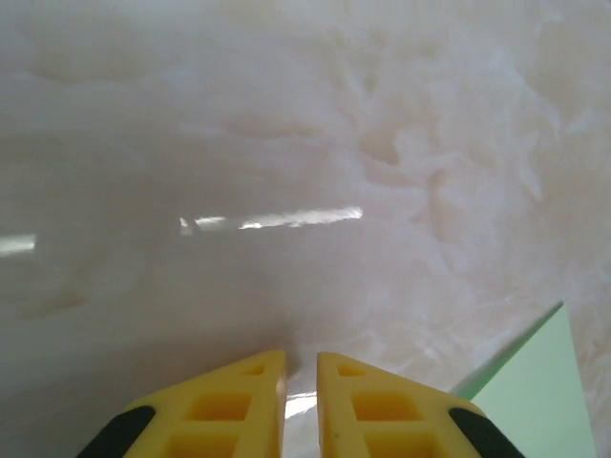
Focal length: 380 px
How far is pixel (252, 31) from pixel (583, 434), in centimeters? 21.3 cm
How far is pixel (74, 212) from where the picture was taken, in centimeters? 7.4 cm
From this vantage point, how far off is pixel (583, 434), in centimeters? 16.8 cm
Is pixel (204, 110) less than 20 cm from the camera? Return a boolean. True
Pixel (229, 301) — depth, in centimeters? 9.0 cm
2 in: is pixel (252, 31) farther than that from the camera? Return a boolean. True
